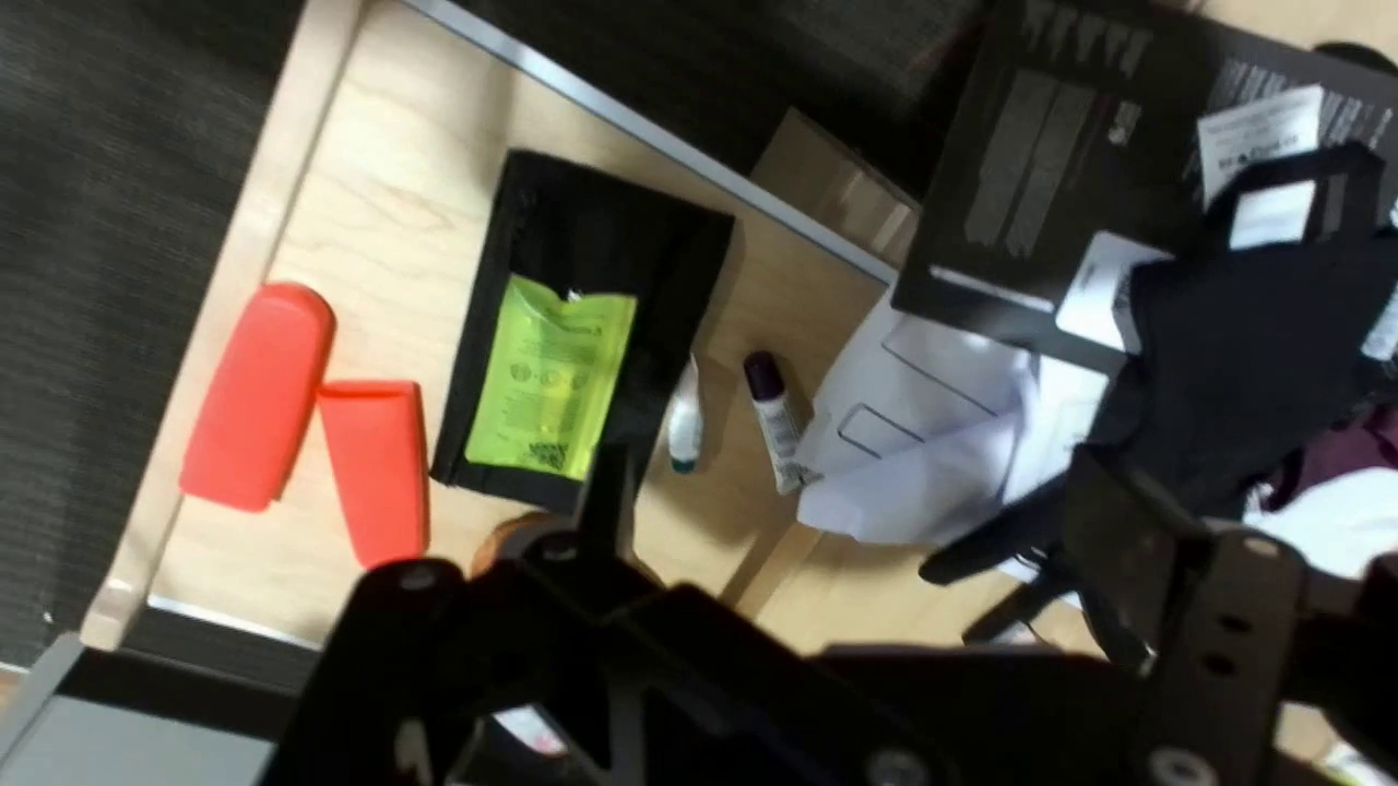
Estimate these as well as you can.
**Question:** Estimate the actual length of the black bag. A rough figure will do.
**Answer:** 165 millimetres

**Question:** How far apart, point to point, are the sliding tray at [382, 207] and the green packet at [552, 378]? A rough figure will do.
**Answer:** 104 millimetres

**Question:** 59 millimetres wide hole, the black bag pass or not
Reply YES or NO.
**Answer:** NO

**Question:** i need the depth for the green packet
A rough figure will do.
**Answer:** 372 millimetres

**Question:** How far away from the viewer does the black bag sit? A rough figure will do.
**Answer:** 351 millimetres

